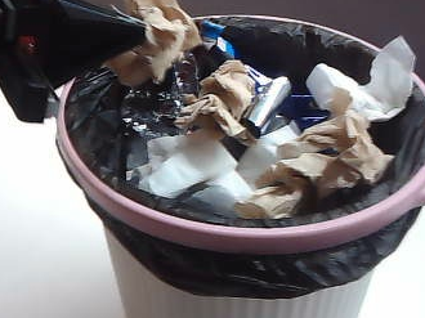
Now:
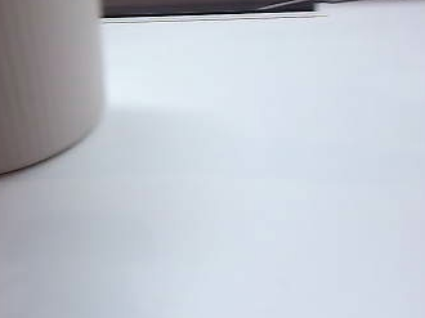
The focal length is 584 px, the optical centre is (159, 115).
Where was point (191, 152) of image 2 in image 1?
out of view
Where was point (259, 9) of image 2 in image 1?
out of view
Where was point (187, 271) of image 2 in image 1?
out of view
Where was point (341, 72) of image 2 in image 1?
out of view
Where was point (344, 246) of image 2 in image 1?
out of view
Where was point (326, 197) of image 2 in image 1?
out of view
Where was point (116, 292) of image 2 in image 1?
out of view
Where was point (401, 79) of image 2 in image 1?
out of view
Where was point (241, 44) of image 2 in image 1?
out of view
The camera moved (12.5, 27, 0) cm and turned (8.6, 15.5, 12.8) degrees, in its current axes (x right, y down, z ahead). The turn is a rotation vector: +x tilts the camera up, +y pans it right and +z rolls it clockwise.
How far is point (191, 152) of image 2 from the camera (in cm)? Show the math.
Same point in image 1: out of view, so can't triangulate
Estimated depth ≈ 43.5 cm
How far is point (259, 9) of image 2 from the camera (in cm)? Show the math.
Same point in image 1: out of view, so can't triangulate
Estimated depth ≈ 69.7 cm
